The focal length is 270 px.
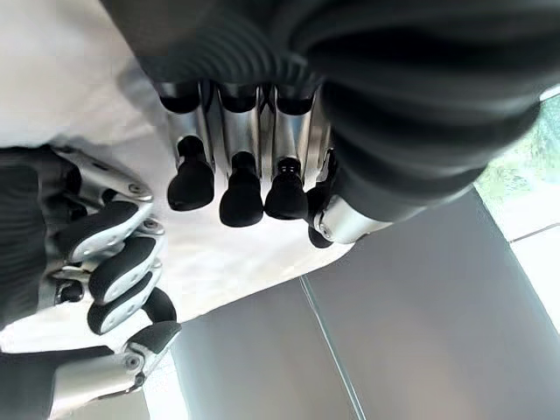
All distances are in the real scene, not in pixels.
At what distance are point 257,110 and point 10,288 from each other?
0.114 metres

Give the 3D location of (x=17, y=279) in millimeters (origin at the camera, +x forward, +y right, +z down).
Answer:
(103, -102, 20)

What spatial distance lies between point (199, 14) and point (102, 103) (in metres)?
0.077

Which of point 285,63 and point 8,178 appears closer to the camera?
point 285,63

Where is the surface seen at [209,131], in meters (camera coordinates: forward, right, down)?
(0.112, -0.031, -0.038)

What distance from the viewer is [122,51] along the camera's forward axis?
0.334 ft

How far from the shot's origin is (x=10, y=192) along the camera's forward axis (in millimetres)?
103

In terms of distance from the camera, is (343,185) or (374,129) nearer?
(374,129)

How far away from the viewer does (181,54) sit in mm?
74

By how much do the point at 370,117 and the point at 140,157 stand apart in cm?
11.9

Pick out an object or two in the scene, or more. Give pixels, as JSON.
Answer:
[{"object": "dark grey wall panel", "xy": [375, 350]}]

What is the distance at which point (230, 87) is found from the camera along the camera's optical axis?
0.304 ft

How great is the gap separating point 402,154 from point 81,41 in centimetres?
11.1

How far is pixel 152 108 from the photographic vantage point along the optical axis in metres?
0.124

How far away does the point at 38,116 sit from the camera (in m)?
0.105

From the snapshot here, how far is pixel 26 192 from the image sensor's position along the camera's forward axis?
107mm

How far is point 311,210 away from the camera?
122 millimetres
